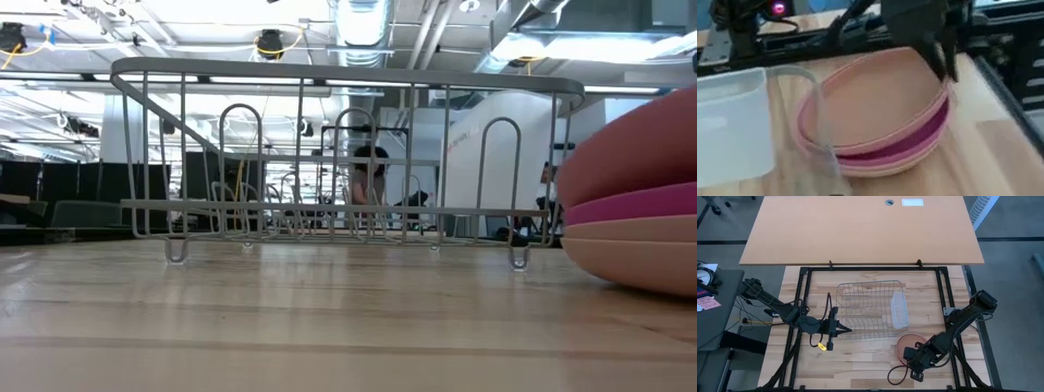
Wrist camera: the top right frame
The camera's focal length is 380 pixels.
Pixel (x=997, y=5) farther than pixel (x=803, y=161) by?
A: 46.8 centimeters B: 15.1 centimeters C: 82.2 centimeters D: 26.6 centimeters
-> D
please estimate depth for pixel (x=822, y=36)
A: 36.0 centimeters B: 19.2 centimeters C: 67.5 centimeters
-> C
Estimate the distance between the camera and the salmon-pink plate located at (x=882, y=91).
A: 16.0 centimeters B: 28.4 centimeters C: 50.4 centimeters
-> C
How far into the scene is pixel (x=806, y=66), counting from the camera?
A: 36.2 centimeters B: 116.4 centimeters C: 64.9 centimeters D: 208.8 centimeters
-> C
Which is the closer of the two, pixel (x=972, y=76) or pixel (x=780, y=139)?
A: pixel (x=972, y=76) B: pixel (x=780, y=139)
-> B
